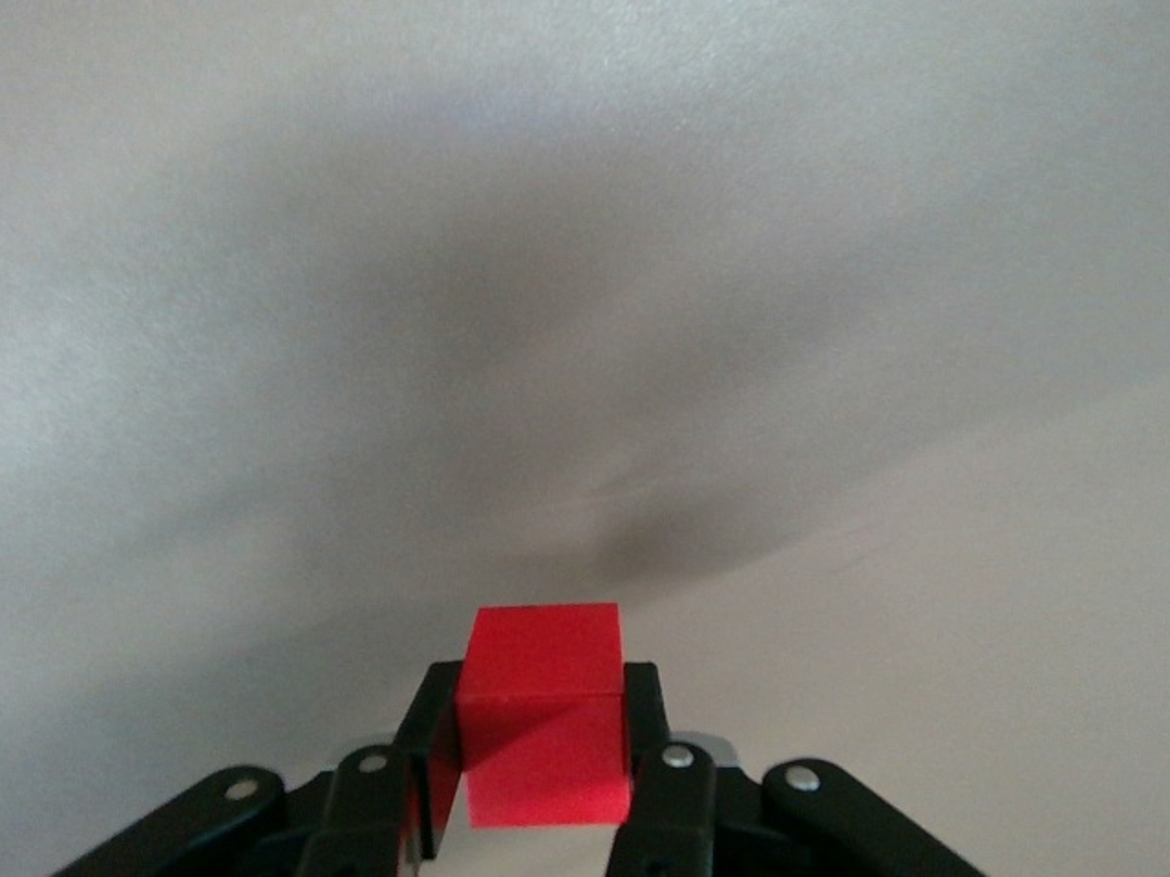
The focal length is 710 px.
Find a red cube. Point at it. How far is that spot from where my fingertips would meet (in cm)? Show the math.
Where the fingertips would meet: pixel (542, 699), depth ≈ 16.4 cm
Red cube: pixel (542, 680), depth ≈ 14.5 cm
Forward = object depth − fingertip depth = 14.5 − 16.4 = -1.9 cm
Right of the fingertips ≈ 0.1 cm
Down from the fingertips ≈ -1.1 cm
Total distance = √(forward² + right² + down²) = √((-1.9)² + 0.1² + (-1.1)²) = 2.2 cm
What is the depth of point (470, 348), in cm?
18.8
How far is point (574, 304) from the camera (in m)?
0.185
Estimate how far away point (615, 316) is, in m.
0.186
